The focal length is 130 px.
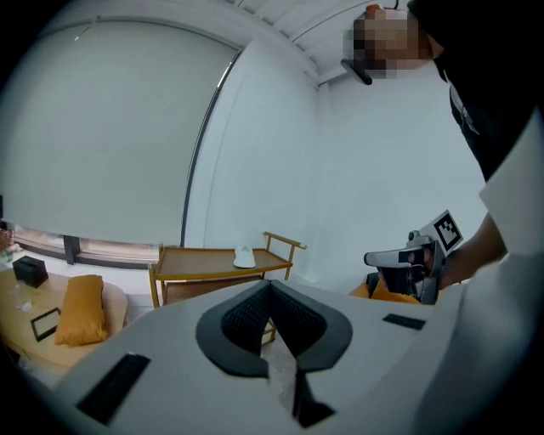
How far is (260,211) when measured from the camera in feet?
2.95

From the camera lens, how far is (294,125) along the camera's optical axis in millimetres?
1001

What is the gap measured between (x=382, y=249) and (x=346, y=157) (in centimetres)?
83.7

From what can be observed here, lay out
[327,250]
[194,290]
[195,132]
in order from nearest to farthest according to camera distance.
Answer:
[194,290], [195,132], [327,250]

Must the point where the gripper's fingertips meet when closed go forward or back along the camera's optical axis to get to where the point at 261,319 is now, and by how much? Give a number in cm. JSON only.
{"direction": "back", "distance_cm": 2.4}

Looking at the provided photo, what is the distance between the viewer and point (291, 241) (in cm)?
73.1

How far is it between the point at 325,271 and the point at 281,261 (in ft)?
1.94

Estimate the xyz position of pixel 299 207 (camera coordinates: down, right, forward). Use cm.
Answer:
(-8.5, 26.6, 114.7)

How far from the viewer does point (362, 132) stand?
895 millimetres

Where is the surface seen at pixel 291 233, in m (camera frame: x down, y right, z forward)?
(0.145, 0.192, 1.126)

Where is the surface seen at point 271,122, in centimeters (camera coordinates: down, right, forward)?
(-72.4, 0.9, 85.2)

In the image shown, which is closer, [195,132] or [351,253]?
[195,132]

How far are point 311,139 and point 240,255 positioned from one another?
1261 mm

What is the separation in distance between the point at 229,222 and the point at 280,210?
0.43m

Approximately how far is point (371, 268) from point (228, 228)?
1.09m

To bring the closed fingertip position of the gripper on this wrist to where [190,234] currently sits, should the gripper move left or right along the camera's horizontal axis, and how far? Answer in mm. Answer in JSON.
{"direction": "left", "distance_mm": 440}

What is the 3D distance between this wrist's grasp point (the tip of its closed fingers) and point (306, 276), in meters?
1.25

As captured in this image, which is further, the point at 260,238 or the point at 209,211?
the point at 260,238

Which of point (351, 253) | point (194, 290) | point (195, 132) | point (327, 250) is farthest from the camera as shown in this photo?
point (327, 250)

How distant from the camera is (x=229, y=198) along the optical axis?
29.61 inches

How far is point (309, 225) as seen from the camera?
48.38 inches

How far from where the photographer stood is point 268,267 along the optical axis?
0.62 metres

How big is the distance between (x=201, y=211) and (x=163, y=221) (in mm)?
282

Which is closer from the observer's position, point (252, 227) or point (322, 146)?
point (252, 227)

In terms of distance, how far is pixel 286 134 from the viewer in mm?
954

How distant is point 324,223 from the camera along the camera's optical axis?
1.13 metres

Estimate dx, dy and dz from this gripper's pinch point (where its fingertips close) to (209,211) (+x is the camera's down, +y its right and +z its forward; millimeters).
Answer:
(-82, -352, 575)
